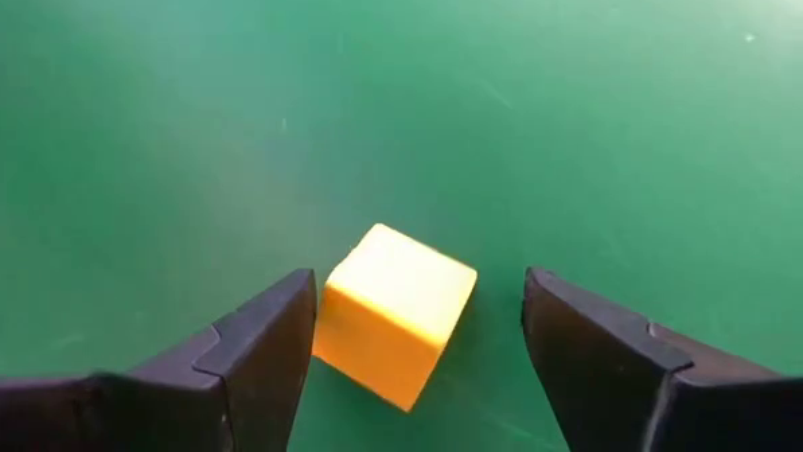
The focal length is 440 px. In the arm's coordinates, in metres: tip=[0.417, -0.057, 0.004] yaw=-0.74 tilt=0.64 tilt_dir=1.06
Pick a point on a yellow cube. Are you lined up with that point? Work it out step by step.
Yellow cube: at (393, 314)
Going straight down, the gripper lands at: (423, 286)
Gap right in the image ~ -0.005 m
Gap up in the image ~ -0.007 m
Image right, in the arm's axes = (cos(yaw), sin(yaw)) = (cos(-0.74), sin(-0.74)) = (0.738, -0.674)
Image up, in the arm's axes = (-sin(yaw), cos(yaw)) = (0.674, 0.738)
Move = gap right * image right + gap up * image up = -0.005 * (0.738, -0.674) + (-0.007) * (0.674, 0.738) = (-0.008, -0.002) m
Goal = tip + move = (0.417, -0.057) + (-0.008, -0.002) = (0.409, -0.059) m
Length of the move = sqrt((-0.008)**2 + (-0.002)**2) = 0.008 m
Lined up (within 0.02 m)? 0.008 < 0.02, so yes
